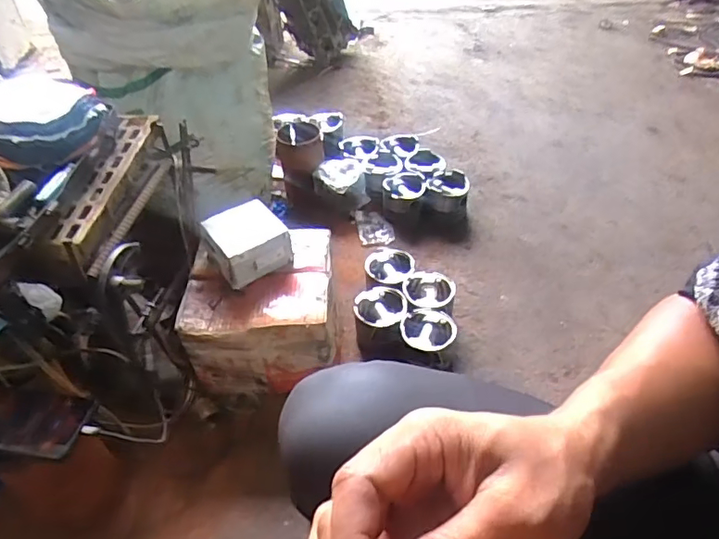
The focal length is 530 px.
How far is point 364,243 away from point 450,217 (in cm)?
20.2

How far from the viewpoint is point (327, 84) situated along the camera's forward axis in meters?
1.67

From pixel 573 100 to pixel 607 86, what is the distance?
0.16 m

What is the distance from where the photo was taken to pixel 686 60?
1723mm

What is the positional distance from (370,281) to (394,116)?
29.97 inches

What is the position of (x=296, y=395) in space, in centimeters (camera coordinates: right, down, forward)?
(-4.5, 9.1, 38.7)

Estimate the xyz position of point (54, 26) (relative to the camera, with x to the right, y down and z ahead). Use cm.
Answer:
(-56.3, -45.0, 102.0)

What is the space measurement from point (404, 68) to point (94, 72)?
3.447ft

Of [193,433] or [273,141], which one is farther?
[273,141]

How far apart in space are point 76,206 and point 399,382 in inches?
20.84

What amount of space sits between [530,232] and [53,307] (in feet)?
3.01

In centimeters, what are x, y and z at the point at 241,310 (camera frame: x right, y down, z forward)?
(-17.6, 6.2, 80.9)

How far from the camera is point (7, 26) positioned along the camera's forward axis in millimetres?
1838

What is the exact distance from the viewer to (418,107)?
5.195 feet

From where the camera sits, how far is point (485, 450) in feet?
0.71

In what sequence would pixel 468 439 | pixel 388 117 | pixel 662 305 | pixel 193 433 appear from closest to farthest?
pixel 468 439
pixel 662 305
pixel 193 433
pixel 388 117

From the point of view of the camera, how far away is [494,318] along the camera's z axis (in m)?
0.99

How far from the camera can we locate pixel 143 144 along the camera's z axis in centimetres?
80.4

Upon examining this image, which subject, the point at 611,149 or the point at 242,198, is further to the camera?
the point at 611,149

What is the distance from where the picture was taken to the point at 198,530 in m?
0.74

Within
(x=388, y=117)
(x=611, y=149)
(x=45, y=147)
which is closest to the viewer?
(x=45, y=147)

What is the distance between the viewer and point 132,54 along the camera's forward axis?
0.98m

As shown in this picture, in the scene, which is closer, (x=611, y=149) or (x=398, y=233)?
(x=398, y=233)
